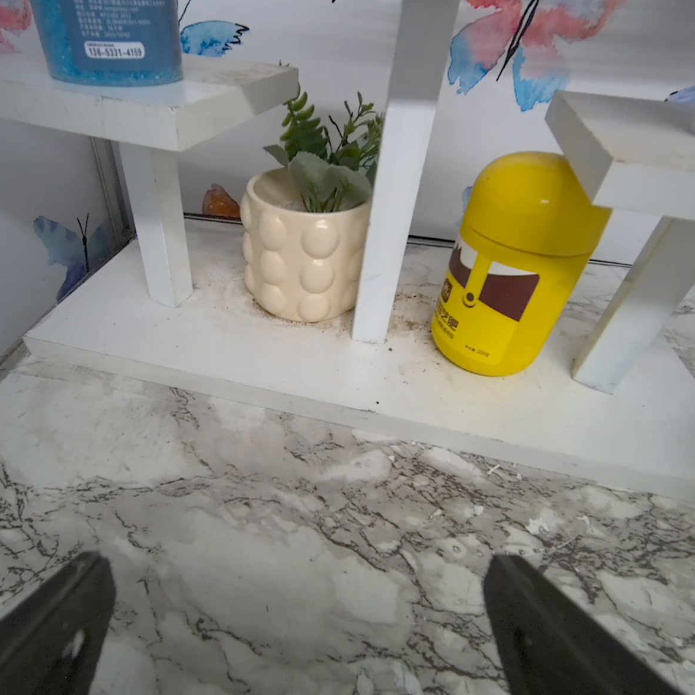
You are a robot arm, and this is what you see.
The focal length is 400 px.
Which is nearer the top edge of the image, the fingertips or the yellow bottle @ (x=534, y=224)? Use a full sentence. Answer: The yellow bottle @ (x=534, y=224) is nearer the top of the image than the fingertips.
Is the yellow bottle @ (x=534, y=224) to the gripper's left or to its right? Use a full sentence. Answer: Aligning the TCP with the yellow bottle @ (x=534, y=224) requires a shift to the right.
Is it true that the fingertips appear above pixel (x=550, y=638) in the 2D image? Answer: Yes.
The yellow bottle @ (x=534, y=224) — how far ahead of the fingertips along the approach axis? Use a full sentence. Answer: The forward offset of the yellow bottle @ (x=534, y=224) from the gripper's fingertips along the gripper's pointing direction is 149 millimeters.
